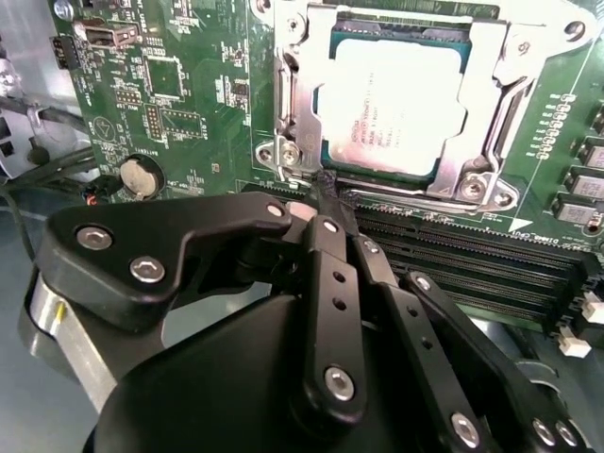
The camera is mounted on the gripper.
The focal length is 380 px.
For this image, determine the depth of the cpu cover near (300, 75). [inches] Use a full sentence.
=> In this image, the depth of the cpu cover near (300, 75) is roughly 5.1 in.
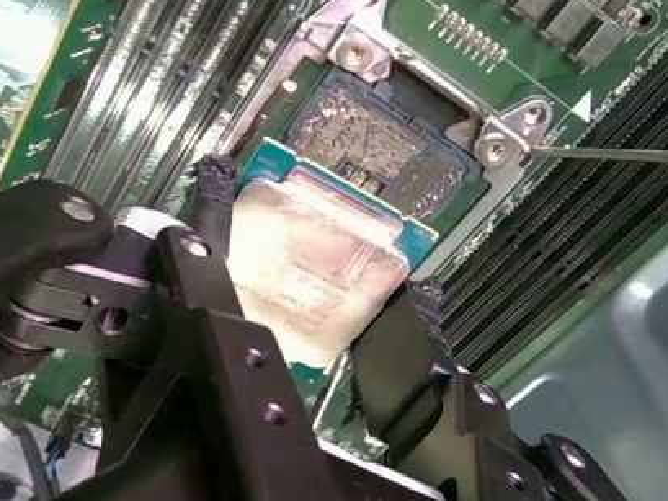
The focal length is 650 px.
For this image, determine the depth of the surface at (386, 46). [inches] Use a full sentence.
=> In this image, the depth of the surface at (386, 46) is roughly 6.6 in.
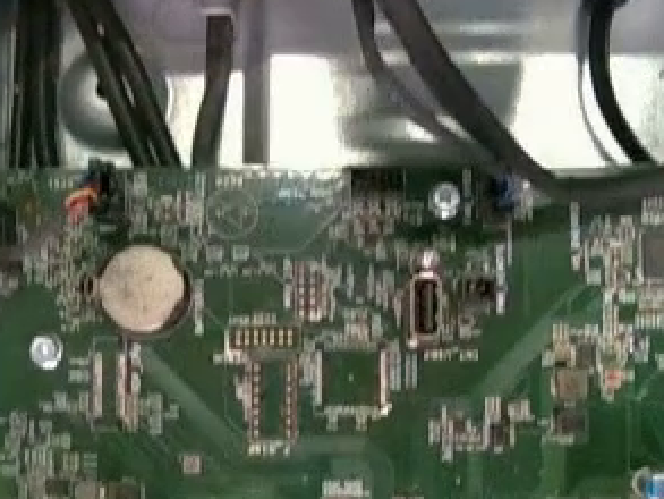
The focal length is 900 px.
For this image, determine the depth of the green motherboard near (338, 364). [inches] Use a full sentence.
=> In this image, the depth of the green motherboard near (338, 364) is roughly 8.3 in.
